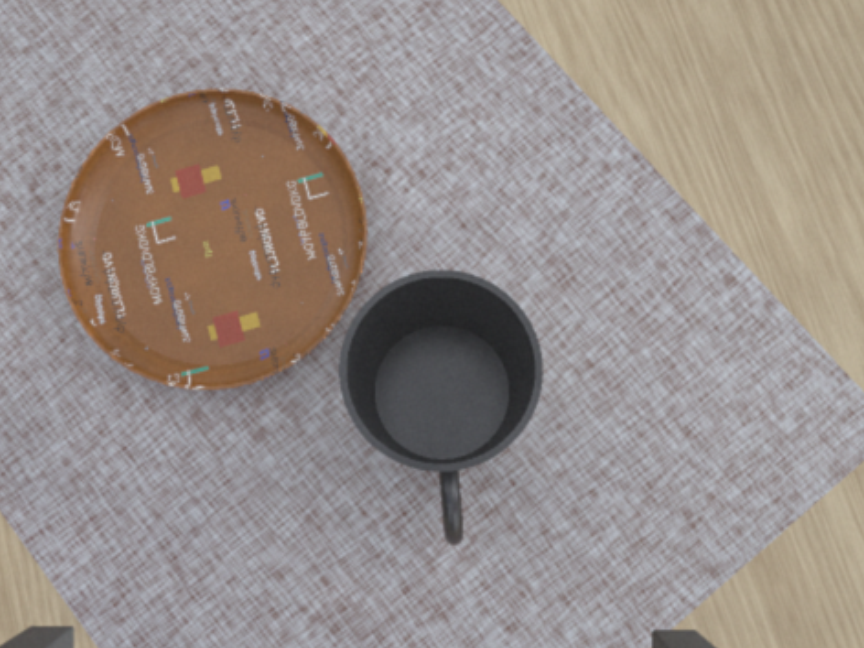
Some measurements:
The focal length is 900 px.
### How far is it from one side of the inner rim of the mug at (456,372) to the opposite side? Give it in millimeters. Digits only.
90

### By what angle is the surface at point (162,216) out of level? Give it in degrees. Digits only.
0

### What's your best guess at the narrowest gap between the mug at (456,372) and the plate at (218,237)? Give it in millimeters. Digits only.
27

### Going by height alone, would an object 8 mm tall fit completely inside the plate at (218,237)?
yes

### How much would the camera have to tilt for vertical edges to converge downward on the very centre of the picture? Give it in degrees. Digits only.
11

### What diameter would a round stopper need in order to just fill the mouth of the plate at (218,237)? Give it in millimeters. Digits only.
180

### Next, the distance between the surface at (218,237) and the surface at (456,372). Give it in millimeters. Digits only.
166

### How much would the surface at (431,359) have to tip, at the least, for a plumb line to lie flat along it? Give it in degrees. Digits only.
90

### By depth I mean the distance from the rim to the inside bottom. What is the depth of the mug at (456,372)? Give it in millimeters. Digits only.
93

